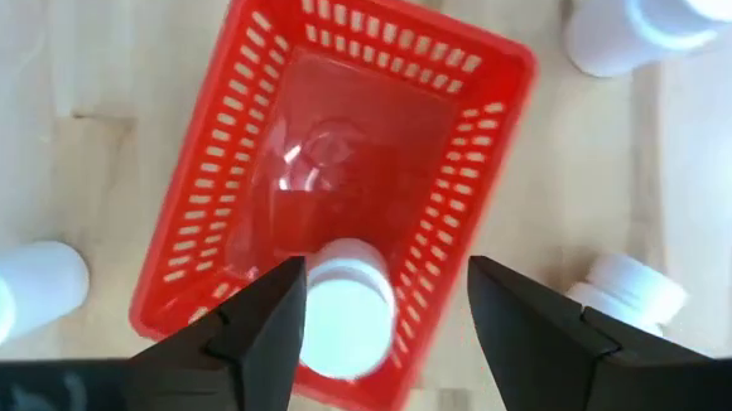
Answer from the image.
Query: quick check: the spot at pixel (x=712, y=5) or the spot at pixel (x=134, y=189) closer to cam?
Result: the spot at pixel (x=712, y=5)
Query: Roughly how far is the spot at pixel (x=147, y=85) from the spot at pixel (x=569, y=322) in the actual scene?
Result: ~8.5 in
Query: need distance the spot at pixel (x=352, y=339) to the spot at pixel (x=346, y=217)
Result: ~3.1 in
